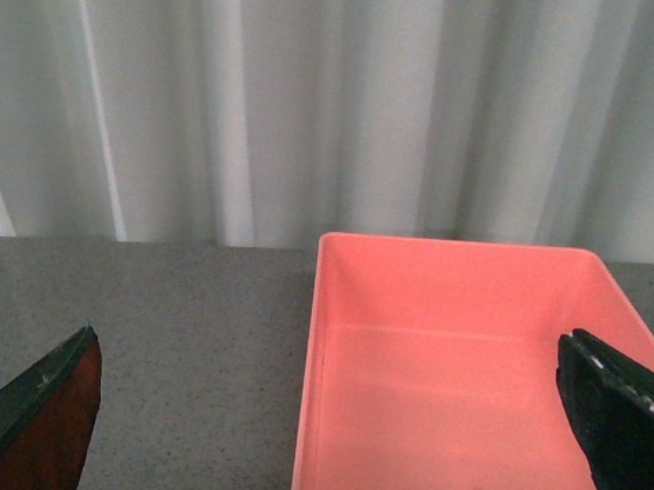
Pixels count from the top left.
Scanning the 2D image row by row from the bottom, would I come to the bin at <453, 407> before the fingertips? yes
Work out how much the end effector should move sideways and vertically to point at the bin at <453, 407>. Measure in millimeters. right 140 mm, then down 295 mm
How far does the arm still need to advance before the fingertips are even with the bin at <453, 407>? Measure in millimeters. about 242 mm
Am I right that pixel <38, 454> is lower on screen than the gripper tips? yes
